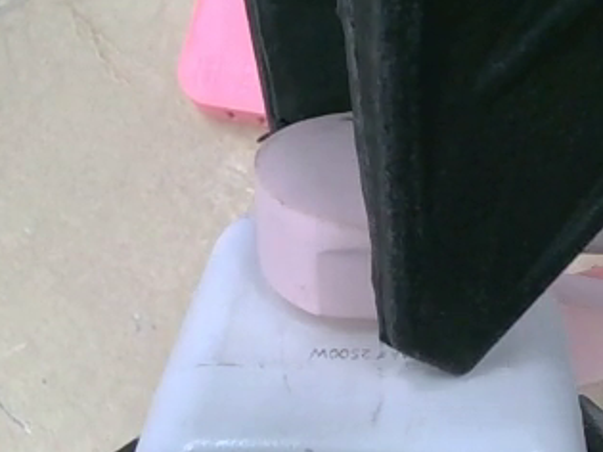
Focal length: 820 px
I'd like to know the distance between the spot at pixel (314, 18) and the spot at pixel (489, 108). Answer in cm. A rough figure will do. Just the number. 4
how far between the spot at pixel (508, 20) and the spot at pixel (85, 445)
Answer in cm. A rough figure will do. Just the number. 28
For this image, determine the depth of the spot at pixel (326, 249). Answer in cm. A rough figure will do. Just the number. 10
